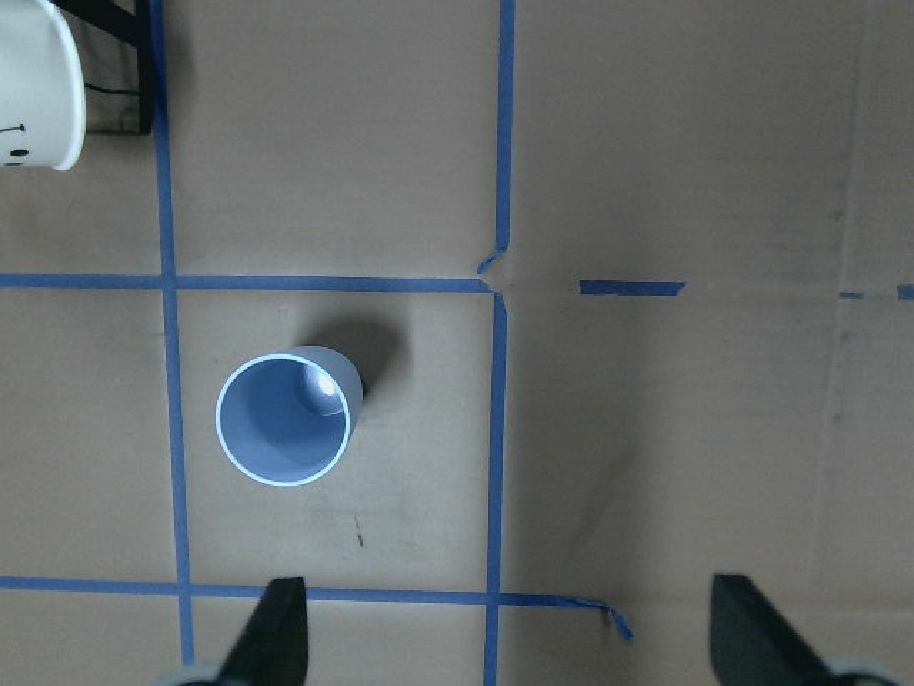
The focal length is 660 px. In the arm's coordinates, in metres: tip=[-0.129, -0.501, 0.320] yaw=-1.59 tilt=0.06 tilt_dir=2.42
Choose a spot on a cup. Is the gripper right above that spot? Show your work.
Cup: at (290, 406)
Spot straight below the gripper: (494, 359)
Gap right in the image ≈ -0.148 m
Gap up in the image ≈ -0.033 m
Image right, in the arm's axes = (cos(yaw), sin(yaw)) = (cos(-1.59), sin(-1.59)) = (-0.019, -1.000)
Image up, in the arm's axes = (-sin(yaw), cos(yaw)) = (1.000, -0.019)
Move = gap right × image right + gap up × image up = -0.148 × (-0.019, -1.000) + (-0.033) × (1.000, -0.019) = (-0.030, 0.149) m
Target = tip + move = (-0.129, -0.501) + (-0.030, 0.149) = (-0.159, -0.352) m
Distance to move = √((-0.030)² + 0.149²) = 0.152 m
Lined up (within 0.02 m)? 0.152 ≥ 0.02, so no
